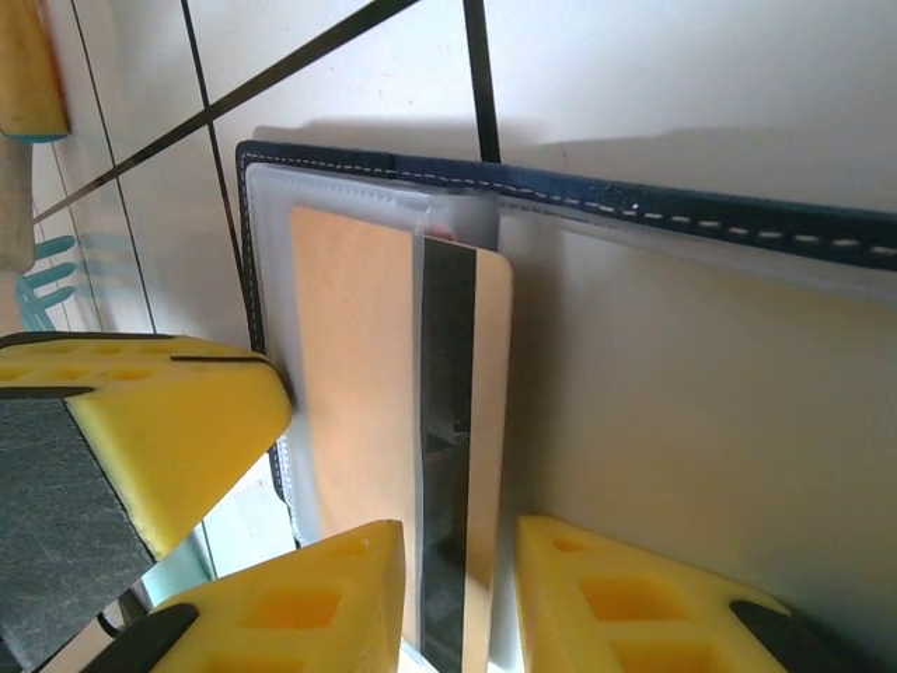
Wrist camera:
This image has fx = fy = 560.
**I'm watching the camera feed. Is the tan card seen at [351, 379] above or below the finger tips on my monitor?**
above

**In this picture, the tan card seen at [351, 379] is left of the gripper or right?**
left

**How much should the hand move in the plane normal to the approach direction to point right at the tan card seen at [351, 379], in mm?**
20 millimetres left, 21 millimetres up

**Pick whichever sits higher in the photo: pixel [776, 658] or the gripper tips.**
the gripper tips

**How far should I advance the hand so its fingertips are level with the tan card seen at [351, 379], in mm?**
20 millimetres

